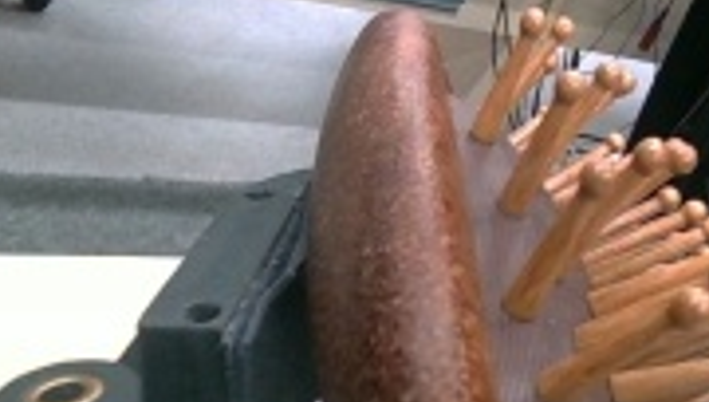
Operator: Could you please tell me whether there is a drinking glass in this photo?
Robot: No, there isn't.
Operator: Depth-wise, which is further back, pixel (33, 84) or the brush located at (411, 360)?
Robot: Pixel (33, 84).
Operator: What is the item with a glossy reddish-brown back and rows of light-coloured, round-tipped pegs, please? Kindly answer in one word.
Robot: Hairbrush
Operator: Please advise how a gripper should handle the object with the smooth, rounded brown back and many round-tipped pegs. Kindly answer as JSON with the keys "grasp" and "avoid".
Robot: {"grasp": "hold it firmly by a solid part, such as the handle or the edges of the back", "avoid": "squeezing or bending the pegs"}
